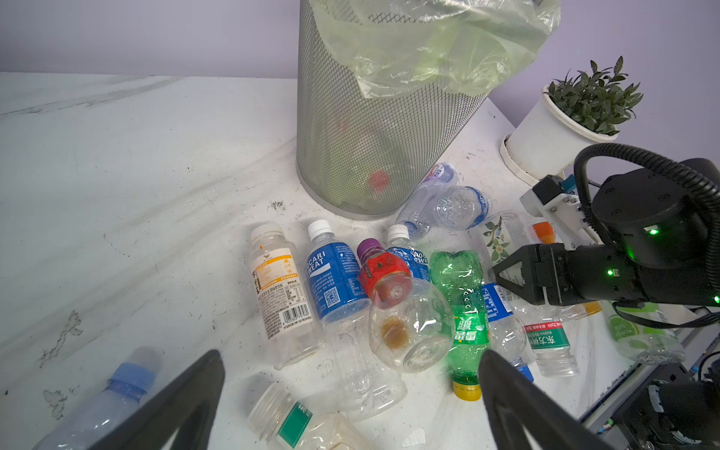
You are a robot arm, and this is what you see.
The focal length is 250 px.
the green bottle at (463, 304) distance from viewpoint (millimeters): 281
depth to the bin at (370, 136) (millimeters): 273
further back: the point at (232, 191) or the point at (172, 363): point at (232, 191)
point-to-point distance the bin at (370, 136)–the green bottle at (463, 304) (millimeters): 202
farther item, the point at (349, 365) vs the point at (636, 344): point at (636, 344)
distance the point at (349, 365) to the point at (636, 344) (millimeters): 452
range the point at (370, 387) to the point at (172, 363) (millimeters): 211
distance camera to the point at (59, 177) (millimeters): 324
